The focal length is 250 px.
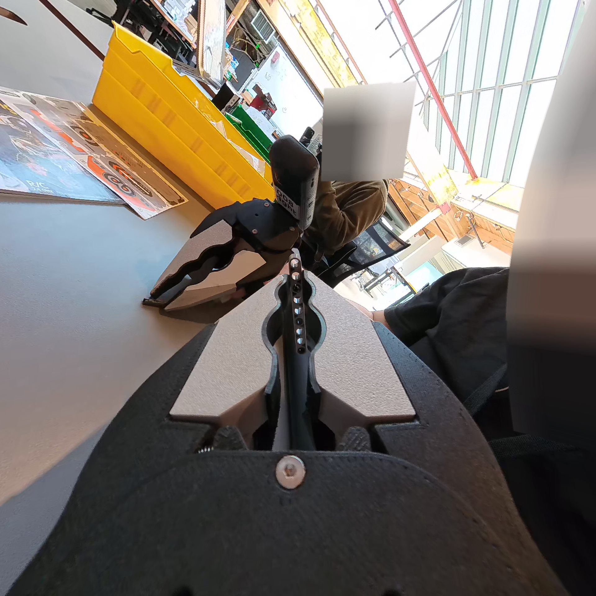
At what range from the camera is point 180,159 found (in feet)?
1.316

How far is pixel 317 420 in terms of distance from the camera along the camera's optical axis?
0.251 m

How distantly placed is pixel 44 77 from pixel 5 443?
1.400 ft

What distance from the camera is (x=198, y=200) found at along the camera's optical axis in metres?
0.423

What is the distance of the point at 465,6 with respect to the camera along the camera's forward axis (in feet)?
15.178

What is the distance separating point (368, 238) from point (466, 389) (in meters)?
1.259

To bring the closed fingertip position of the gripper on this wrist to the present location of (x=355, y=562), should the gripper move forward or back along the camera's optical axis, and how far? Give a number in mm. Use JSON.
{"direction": "back", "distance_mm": 113}

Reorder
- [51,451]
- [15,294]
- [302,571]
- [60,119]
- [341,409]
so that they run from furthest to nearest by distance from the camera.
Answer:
1. [60,119]
2. [15,294]
3. [51,451]
4. [341,409]
5. [302,571]

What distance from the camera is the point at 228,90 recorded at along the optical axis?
1089mm

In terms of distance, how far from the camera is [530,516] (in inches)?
8.23

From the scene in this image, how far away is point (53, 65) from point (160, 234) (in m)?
0.307

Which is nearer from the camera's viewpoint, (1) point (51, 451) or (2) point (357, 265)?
(1) point (51, 451)

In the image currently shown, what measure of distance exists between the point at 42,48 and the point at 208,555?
1.966 ft

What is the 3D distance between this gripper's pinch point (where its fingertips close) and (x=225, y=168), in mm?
345

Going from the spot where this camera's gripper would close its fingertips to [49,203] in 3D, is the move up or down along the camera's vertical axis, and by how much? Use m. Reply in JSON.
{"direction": "up", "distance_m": 0.062}

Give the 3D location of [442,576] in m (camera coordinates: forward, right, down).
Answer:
(0.038, 0.022, 0.043)

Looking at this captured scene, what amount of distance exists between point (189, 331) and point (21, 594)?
198mm

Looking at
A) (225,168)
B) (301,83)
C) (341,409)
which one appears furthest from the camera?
(301,83)

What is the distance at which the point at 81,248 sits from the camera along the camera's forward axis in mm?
198

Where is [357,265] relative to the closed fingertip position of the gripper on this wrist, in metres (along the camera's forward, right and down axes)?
(1.143, 0.309, -0.154)

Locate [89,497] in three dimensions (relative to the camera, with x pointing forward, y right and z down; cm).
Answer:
(5.0, -4.2, 4.0)

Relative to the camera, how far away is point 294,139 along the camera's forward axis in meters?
0.210

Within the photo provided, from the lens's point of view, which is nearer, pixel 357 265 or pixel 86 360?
pixel 86 360

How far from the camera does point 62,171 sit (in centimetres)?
23.0

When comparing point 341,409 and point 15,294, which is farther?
point 15,294

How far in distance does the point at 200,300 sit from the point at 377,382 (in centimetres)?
19.2

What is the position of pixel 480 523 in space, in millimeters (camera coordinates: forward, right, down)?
(44, 32, 39)
